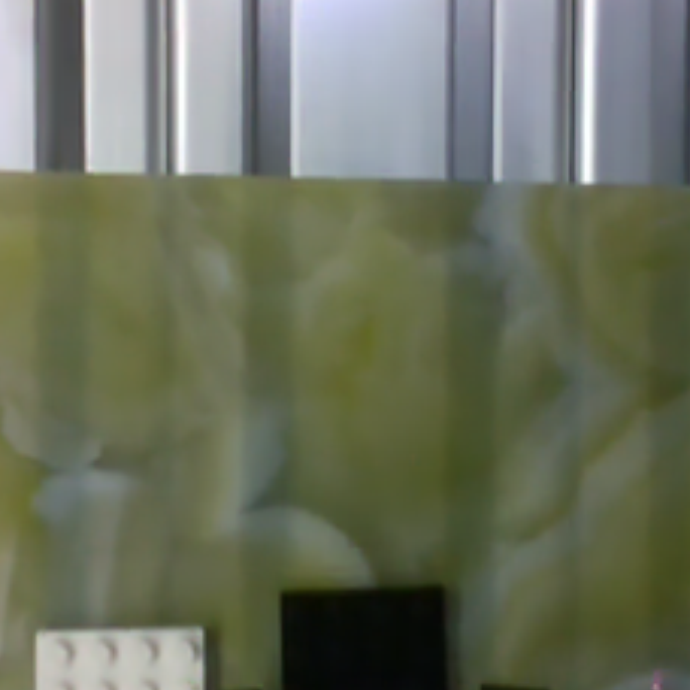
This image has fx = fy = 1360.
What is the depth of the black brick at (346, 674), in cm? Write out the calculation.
Actual size ≈ 3.1 cm
Edges: (282, 674), (446, 674)
Size in pixels = 446 − 282 = 164 px
Depth = focal length × actual size / size in pixels = 1360 × 3.1 / 164 = 25.7 cm
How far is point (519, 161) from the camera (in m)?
0.27
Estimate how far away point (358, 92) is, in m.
0.27
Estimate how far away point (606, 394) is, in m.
0.27
